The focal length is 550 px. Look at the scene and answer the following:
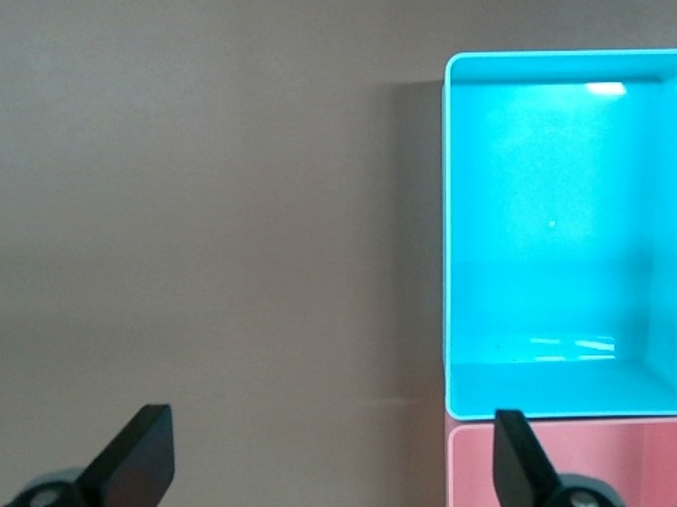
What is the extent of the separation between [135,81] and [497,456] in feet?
1.728

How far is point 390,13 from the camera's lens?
1.709 feet

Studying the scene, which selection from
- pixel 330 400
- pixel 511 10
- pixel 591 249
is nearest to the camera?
pixel 511 10

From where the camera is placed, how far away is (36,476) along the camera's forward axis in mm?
640

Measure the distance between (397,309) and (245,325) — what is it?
0.527 ft

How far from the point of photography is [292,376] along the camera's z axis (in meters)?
0.598

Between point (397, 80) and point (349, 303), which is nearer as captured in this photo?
point (397, 80)

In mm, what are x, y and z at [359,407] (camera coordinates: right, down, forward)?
(23, 165, 599)

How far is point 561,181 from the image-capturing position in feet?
1.771

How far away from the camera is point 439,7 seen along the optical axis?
20.33 inches

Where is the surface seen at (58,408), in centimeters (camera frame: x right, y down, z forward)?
(-30.3, 16.8, 62.4)

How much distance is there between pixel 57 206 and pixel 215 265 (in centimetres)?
17.4

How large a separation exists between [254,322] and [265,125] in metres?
0.205

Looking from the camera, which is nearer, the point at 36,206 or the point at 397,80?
the point at 397,80

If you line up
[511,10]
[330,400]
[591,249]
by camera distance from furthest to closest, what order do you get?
[330,400]
[591,249]
[511,10]

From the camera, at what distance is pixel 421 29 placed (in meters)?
0.521

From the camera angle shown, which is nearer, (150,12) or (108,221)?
(150,12)

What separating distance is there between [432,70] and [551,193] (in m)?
0.174

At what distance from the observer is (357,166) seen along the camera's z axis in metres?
0.552

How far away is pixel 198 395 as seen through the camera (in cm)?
61.0

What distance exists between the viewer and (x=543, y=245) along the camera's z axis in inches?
21.80

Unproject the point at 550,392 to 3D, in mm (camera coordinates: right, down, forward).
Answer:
(200, 132, 511)

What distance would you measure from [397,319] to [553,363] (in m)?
0.171
